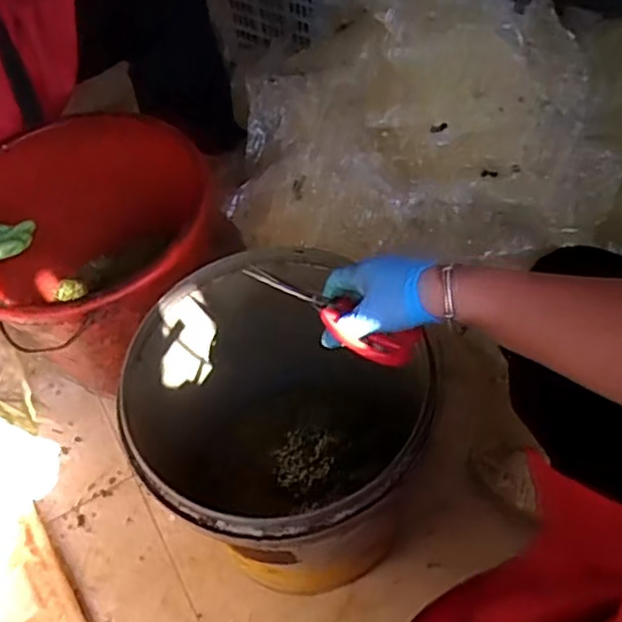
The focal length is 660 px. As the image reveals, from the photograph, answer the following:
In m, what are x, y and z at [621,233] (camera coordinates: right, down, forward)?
(0.436, -0.110, 0.923)

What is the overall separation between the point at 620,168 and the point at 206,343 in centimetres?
61.1

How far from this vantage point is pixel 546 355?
477 millimetres

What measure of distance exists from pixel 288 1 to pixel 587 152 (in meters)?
0.780

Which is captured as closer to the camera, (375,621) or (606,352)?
(606,352)

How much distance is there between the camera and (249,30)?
1.521 meters

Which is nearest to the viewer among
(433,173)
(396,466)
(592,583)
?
(592,583)

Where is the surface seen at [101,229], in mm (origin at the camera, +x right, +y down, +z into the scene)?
(-343, -134, 1087)

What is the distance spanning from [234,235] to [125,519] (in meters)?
0.451

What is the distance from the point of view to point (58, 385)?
1.125 meters

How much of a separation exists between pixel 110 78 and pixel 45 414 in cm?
56.2

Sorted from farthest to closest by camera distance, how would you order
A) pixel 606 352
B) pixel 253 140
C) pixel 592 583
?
pixel 253 140, pixel 592 583, pixel 606 352

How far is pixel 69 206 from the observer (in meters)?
1.058

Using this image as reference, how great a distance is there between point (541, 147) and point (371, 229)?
251mm

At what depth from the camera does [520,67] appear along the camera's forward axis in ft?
2.782

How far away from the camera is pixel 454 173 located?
0.842 metres

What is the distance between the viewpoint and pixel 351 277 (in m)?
0.583

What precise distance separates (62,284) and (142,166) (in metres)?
0.253

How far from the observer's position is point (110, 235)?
43.08 inches

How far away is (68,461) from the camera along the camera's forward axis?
3.401 ft

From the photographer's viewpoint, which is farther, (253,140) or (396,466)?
(253,140)

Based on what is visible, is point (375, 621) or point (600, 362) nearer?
point (600, 362)

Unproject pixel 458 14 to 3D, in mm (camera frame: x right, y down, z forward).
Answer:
(192, -386, 852)
